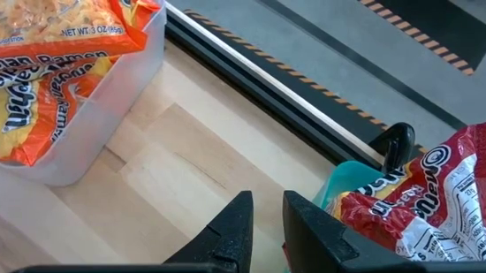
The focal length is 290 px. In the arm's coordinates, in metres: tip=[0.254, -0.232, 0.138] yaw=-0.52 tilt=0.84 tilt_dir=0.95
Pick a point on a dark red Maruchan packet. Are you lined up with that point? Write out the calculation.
Dark red Maruchan packet: pixel (451, 203)
Going straight down, the gripper lands at: (242, 259)
Gap right in the image ≈ 0.079 m
Gap up in the image ≈ 0.006 m
Image right, in the arm's axes = (cos(yaw), sin(yaw)) = (cos(-0.52), sin(-0.52)) = (0.868, -0.497)
Image up, in the arm's axes = (-sin(yaw), cos(yaw)) = (0.497, 0.868)
Move = gap right * image right + gap up * image up = 0.079 * (0.868, -0.497) + 0.006 * (0.497, 0.868) = (0.072, -0.034) m
Target = tip + move = (0.254, -0.232) + (0.072, -0.034) = (0.326, -0.266) m
Distance to move = sqrt(0.072^2 + (-0.034)^2) = 0.080 m
Lined up (within 0.02 m)? 0.080 >= 0.02, so no
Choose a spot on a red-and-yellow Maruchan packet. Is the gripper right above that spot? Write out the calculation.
Red-and-yellow Maruchan packet: pixel (19, 116)
Going straight down, the gripper lands at: (242, 259)
Gap right in the image ≈ -0.154 m
Gap up in the image ≈ 0.076 m
Image right, in the arm's axes = (cos(yaw), sin(yaw)) = (cos(-0.52), sin(-0.52)) = (0.868, -0.497)
Image up, in the arm's axes = (-sin(yaw), cos(yaw)) = (0.497, 0.868)
Move = gap right * image right + gap up * image up = -0.154 * (0.868, -0.497) + 0.076 * (0.497, 0.868) = (-0.096, 0.143) m
Target = tip + move = (0.254, -0.232) + (-0.096, 0.143) = (0.158, -0.089) m
Distance to move = sqrt((-0.096)^2 + 0.143^2) = 0.172 m
Lined up (within 0.02 m)? 0.172 >= 0.02, so no
